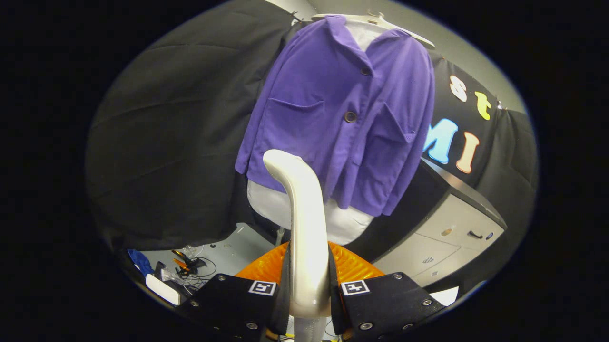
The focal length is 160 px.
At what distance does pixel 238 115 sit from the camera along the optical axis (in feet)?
2.42

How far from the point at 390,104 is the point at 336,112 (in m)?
0.11

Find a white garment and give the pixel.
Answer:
[348,223]

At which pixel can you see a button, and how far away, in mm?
(350, 117), 252 mm

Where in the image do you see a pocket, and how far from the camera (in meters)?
(295, 107), 0.277 meters

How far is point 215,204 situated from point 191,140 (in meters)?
0.51

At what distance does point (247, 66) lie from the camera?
58.5 cm

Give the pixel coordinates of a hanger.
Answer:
[380, 21]

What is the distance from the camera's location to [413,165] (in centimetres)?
28.2

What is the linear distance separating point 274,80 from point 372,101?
0.695 feet

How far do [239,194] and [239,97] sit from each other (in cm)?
72.6

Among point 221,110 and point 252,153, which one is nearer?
point 252,153

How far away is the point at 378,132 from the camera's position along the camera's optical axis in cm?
24.7

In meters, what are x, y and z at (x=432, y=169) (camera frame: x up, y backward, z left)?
(0.024, -0.319, -0.326)

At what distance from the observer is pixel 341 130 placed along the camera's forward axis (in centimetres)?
26.0

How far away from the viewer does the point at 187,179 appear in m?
0.66

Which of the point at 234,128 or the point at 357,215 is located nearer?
the point at 357,215

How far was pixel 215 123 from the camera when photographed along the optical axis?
2.162 feet

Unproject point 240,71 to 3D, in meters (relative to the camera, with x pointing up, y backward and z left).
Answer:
(0.647, -0.580, 0.367)

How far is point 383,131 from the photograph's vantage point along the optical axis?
0.800ft

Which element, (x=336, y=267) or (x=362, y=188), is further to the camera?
(x=362, y=188)
